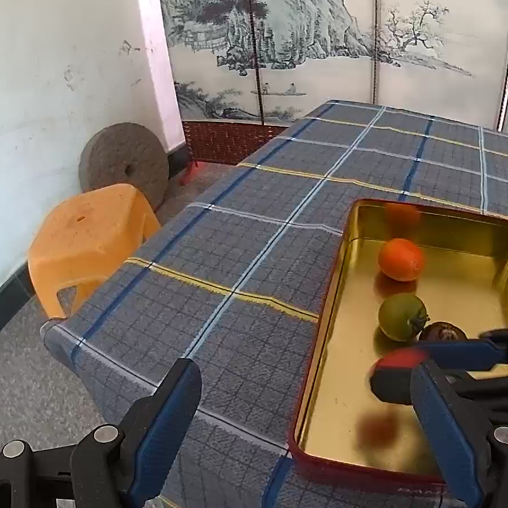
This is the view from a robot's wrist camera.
Q1. Suppose the dark brown fruit seen at (x=438, y=331) gets nudged to the right in the picture; would it end up more centred?
A: no
B: yes
A1. A

Q2. To grab the dark brown fruit seen at (x=438, y=331), should the gripper move toward the right or left side of the image?
A: left
B: right
A2. B

Q3. Moving the green fruit seen at (x=401, y=315) which way, left or right, would make it more off-centre in the picture?
A: left
B: right
A3. B

